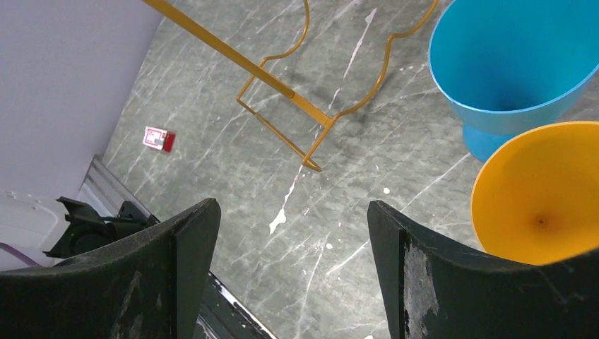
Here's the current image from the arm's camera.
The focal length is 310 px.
Which sideways error, left or right from the camera's view, does the gripper have when the blue cup at (514, 47) is the reference?
Answer:
left
On a round trip from its current spot to the blue cup at (514, 47) and back, does the gripper's outbound leg head left in the camera view?
Answer:
no
